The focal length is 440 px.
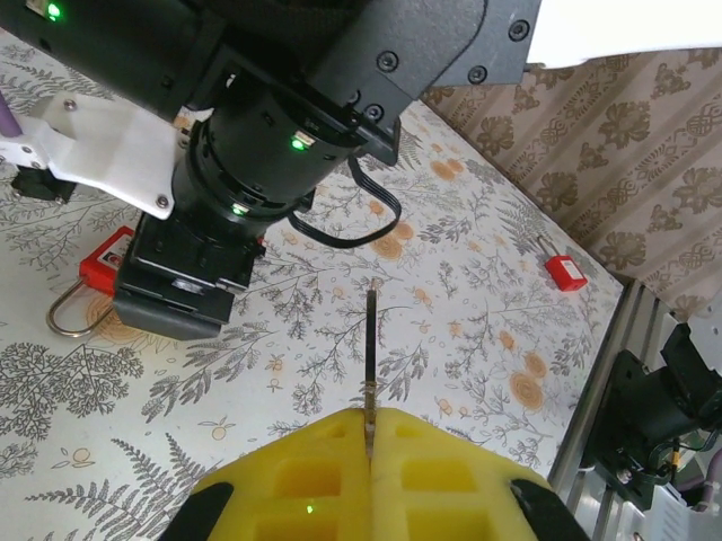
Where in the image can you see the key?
[370,338]

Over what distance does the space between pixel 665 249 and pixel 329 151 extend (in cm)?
68.6

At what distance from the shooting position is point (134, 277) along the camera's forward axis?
22.2cm

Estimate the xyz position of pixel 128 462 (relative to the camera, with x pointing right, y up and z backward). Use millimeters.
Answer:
(-133, -107, -244)

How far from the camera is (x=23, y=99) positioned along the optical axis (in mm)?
364

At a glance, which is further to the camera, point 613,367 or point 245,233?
point 613,367

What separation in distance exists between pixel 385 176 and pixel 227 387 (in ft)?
1.12

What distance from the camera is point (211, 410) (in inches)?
11.09

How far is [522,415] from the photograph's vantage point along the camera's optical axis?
0.41m

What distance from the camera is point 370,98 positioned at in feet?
0.48

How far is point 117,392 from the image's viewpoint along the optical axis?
0.26 meters

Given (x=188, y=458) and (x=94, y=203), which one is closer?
(x=188, y=458)

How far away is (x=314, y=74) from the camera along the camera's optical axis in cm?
14.0

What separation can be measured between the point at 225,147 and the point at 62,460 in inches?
7.47

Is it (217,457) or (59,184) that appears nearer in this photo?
(59,184)

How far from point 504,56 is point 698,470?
53.4 cm

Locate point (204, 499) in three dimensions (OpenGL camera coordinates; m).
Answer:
(-0.022, -0.032, -0.061)

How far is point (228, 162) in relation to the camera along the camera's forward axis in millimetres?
187
